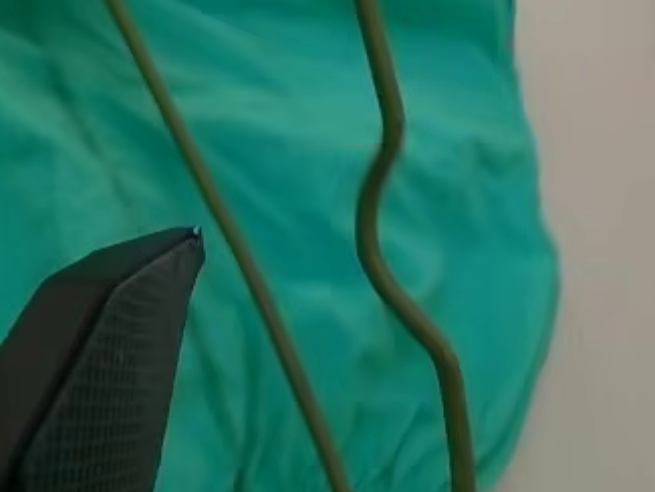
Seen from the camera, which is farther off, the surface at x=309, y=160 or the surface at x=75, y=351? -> Farther: the surface at x=309, y=160
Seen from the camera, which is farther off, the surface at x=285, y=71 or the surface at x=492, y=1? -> Farther: the surface at x=492, y=1
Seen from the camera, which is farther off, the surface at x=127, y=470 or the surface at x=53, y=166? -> Farther: the surface at x=53, y=166
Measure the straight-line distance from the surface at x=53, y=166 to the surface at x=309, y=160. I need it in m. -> Roughly 0.091 meters.
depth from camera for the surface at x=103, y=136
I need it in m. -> Roughly 0.268 meters from the viewpoint.
